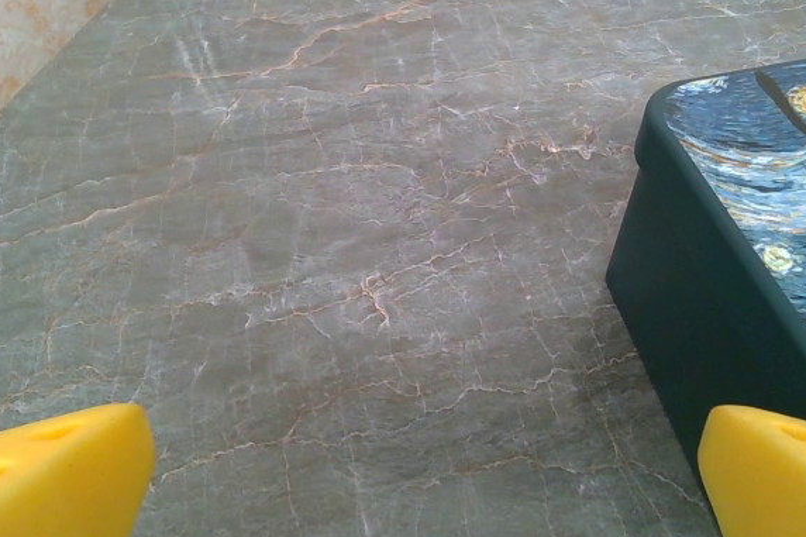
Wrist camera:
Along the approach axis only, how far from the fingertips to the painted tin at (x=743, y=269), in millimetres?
26 millimetres
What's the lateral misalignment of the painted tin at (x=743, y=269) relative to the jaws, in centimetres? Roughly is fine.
right 6 centimetres
